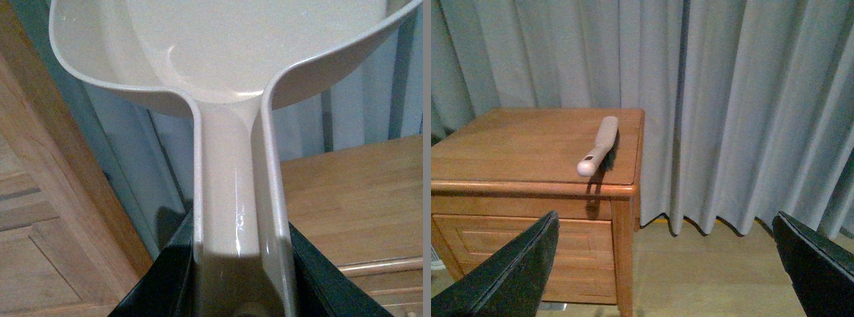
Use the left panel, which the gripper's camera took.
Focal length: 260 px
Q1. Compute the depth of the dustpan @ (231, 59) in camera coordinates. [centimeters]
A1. approx. 18.5 cm

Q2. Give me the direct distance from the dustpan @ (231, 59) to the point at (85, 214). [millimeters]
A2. approx. 322 mm

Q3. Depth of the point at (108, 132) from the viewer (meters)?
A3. approx. 0.771 m

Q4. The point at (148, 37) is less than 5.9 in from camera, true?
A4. no

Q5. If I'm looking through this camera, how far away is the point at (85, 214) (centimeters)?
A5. approx. 38.7 cm

